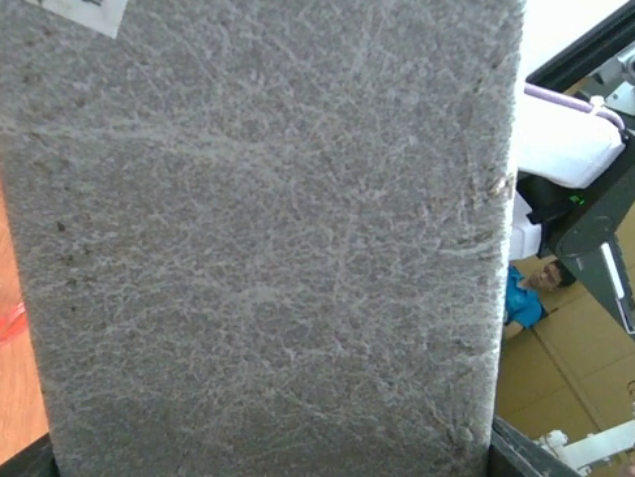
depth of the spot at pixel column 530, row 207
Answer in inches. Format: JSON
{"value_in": 18.7}
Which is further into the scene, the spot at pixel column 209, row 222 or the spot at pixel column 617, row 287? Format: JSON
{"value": "spot at pixel column 617, row 287"}
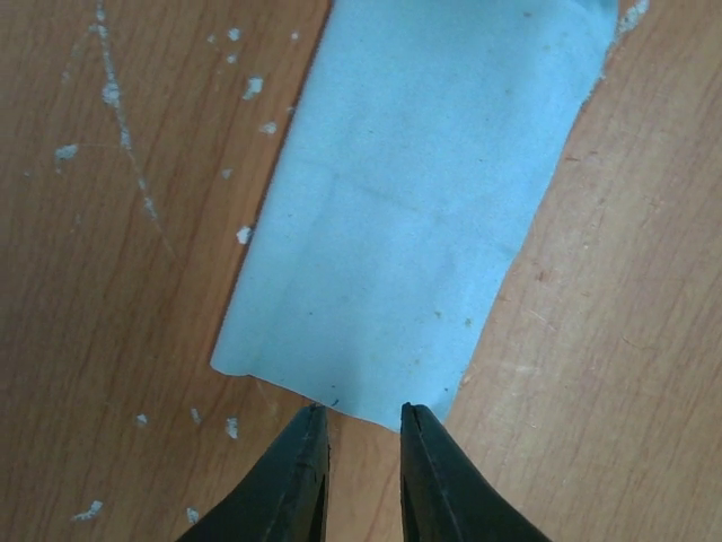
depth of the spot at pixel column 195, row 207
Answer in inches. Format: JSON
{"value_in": 4.9}
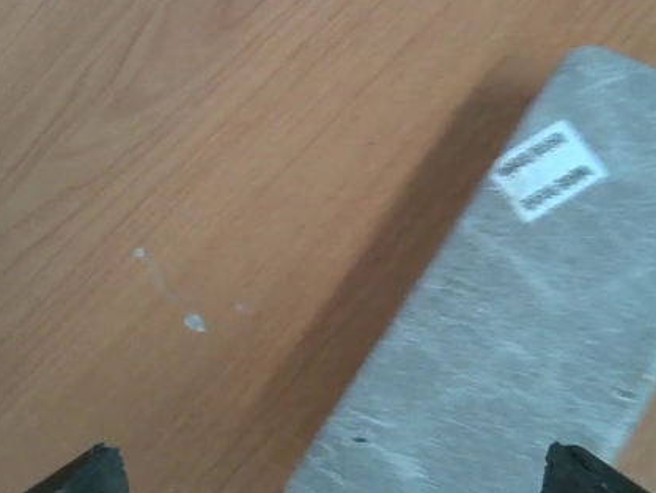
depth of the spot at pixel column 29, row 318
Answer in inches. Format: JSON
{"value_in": 8.8}
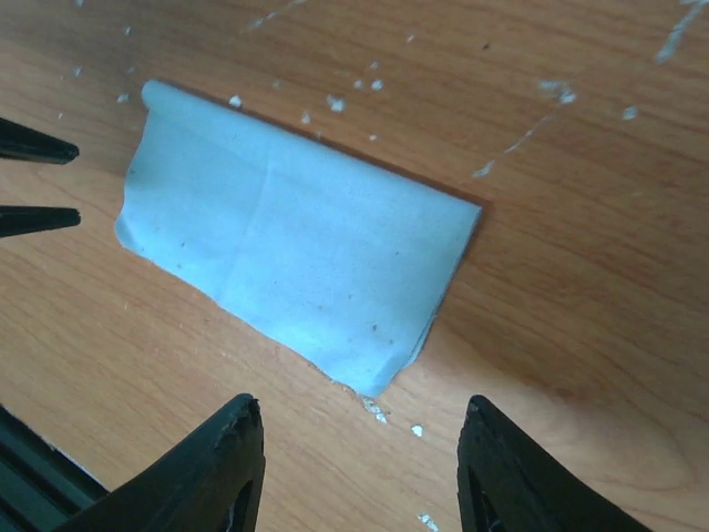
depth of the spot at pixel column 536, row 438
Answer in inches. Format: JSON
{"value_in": 5.2}
